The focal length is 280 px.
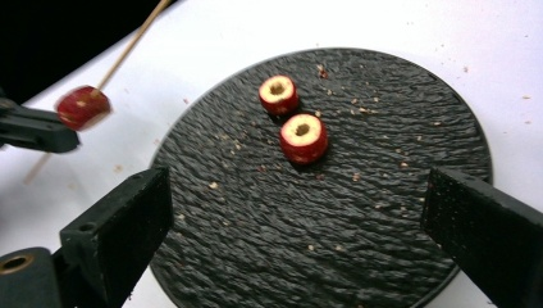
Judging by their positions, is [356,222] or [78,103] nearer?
[356,222]

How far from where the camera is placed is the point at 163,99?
0.302 m

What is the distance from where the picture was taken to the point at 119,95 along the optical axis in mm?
339

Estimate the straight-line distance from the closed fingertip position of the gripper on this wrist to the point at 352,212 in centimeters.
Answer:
5.9

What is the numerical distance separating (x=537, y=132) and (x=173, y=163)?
23.1cm

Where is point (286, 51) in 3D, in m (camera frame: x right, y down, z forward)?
(0.016, -0.104, 0.285)

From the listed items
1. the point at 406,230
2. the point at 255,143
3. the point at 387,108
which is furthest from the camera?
the point at 255,143

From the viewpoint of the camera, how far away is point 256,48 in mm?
308

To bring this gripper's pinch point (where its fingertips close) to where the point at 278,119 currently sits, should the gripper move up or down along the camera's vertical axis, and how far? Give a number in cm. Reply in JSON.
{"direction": "up", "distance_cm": 3.2}

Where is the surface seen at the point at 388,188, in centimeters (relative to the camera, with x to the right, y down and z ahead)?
(6.5, 1.9, 15.3)

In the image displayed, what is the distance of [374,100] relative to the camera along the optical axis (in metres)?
0.191

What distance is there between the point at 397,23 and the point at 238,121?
6.92 inches

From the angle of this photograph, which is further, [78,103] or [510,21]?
[510,21]

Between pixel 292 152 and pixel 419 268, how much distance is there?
3.50 inches

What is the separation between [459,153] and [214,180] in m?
0.148

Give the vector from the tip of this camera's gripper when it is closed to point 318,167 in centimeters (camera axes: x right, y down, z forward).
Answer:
(2.1, 0.2, 6.6)

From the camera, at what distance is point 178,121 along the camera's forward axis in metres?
0.229

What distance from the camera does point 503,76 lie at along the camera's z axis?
7.36 inches

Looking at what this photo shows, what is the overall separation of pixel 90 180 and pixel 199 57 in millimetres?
182

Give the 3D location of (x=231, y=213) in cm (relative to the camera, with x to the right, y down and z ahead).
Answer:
(-2.5, 3.8, 17.5)

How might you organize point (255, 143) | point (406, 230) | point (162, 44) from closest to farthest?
1. point (406, 230)
2. point (255, 143)
3. point (162, 44)

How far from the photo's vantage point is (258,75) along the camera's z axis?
0.788ft

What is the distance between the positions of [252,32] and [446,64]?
212 mm

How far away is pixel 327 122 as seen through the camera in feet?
0.647

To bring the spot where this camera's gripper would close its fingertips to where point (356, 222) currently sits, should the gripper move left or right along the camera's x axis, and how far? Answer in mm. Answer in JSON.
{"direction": "right", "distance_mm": 37}

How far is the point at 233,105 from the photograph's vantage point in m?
0.232

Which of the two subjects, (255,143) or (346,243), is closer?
(346,243)
